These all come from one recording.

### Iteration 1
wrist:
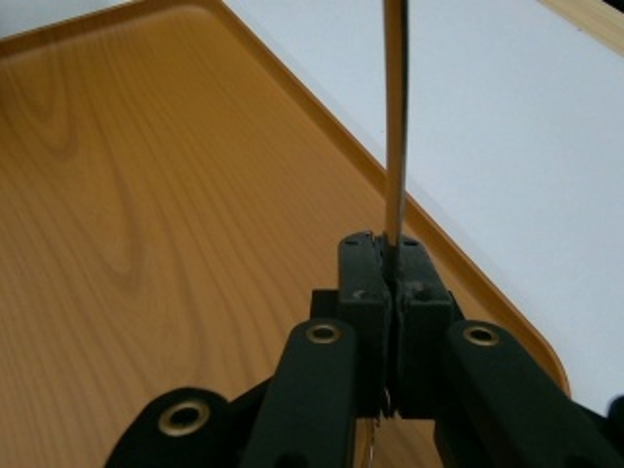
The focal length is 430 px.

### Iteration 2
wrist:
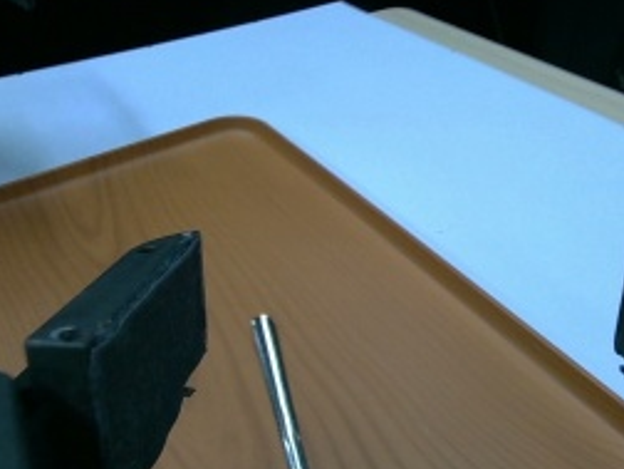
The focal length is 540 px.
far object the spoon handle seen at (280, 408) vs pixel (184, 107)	Pixel (184, 107)
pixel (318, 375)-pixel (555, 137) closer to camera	Pixel (318, 375)
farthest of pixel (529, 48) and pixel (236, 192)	Pixel (529, 48)
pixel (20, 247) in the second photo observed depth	34 cm
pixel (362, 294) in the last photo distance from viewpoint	29 cm
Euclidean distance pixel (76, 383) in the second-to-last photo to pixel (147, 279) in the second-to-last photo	5 cm
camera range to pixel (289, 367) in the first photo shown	6 cm
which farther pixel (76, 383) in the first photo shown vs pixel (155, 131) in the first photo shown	Pixel (155, 131) in the first photo shown
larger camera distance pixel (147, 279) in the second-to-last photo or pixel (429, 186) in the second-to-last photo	Pixel (429, 186) in the second-to-last photo
